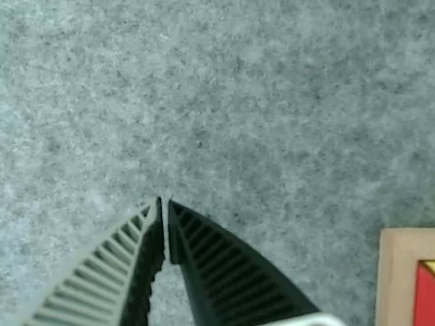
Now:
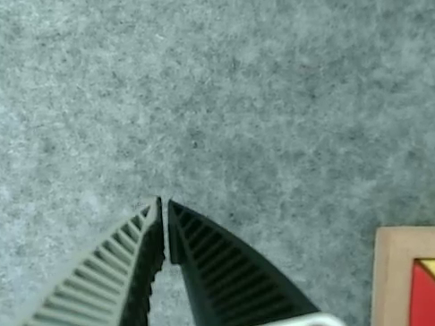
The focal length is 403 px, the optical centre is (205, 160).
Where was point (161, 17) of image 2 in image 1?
[165, 17]
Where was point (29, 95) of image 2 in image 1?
[33, 94]
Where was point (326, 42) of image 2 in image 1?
[329, 42]
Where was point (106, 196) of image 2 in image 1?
[110, 195]
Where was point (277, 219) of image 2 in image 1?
[282, 220]
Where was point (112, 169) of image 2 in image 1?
[116, 169]
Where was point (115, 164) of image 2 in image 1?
[120, 163]
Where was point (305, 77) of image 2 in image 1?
[309, 77]
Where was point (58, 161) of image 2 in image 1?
[63, 160]
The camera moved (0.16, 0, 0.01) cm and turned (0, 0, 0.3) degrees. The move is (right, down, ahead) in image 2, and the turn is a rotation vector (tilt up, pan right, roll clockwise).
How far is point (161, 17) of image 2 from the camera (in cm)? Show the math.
In image 1: (165, 17)
Lens distortion: small
Corrected for the turn = (165, 17) rotated by (0, 0, -0.3) degrees = (164, 17)
Parallax in x = 164 - 161 = 3 px, too small to triangulate
Depth: about 14.6 cm
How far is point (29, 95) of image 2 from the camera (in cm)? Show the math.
In image 1: (33, 94)
Lens distortion: small
Corrected for the turn = (33, 94) rotated by (0, 0, -0.3) degrees = (33, 95)
Parallax in x = 33 - 29 = 4 px, too small to triangulate
Depth: about 14.6 cm
